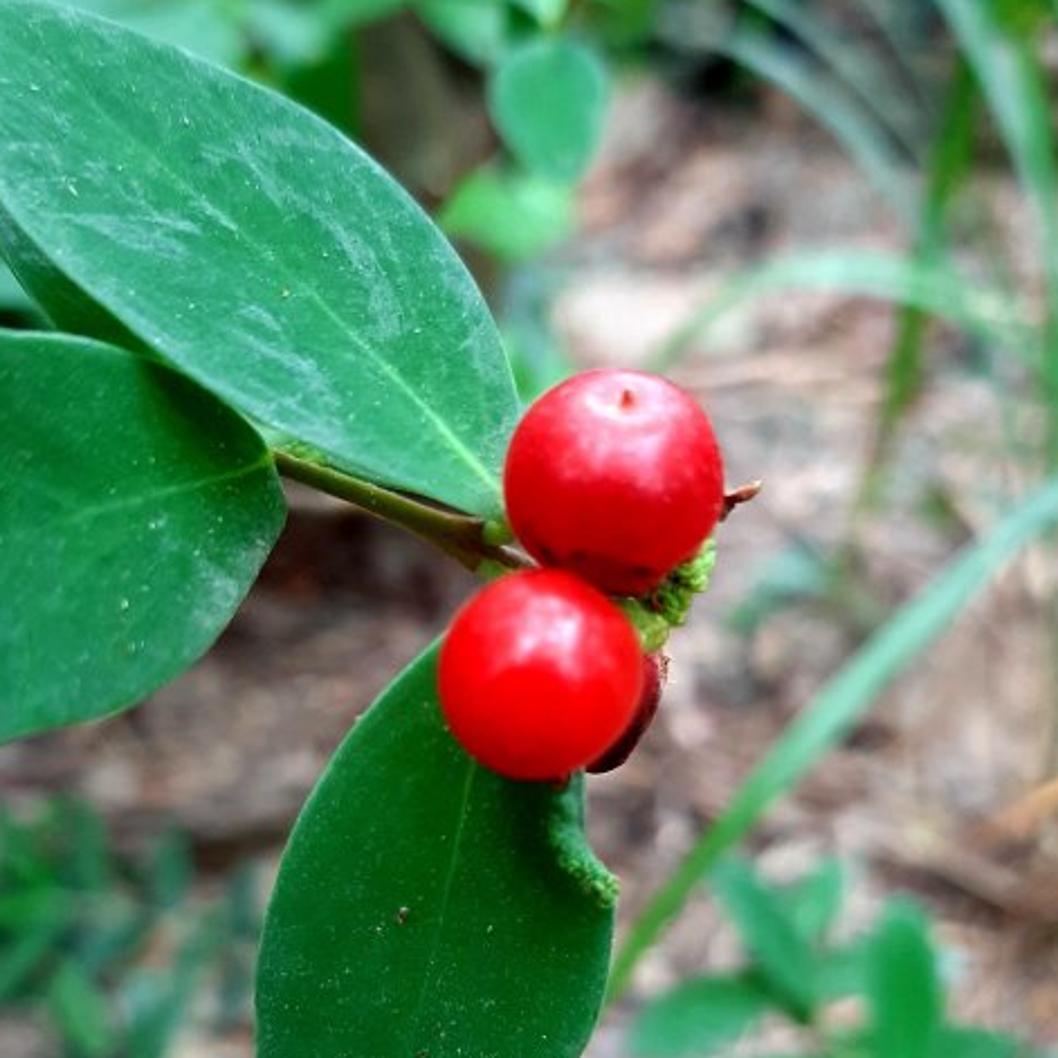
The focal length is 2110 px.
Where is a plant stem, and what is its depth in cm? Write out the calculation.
Pixel: (405, 513)
Edge pixels: (272, 454), (522, 564)
Apparent span = √((522 - 272)² + (564 - 454)²) = 273 px
Real span ≈ 1.2 cm
Depth = focal length · real span / apparent span = 2110 · 1.2 / 273 = 9.3 cm
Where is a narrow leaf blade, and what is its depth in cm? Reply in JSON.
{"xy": [423, 982], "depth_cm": 9.0}
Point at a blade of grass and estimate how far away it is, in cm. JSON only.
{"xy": [852, 701], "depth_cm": 17.8}
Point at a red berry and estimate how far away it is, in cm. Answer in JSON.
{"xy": [614, 479], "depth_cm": 8.3}
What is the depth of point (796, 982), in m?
0.185
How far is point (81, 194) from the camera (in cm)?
8.5
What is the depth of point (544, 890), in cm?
9.1
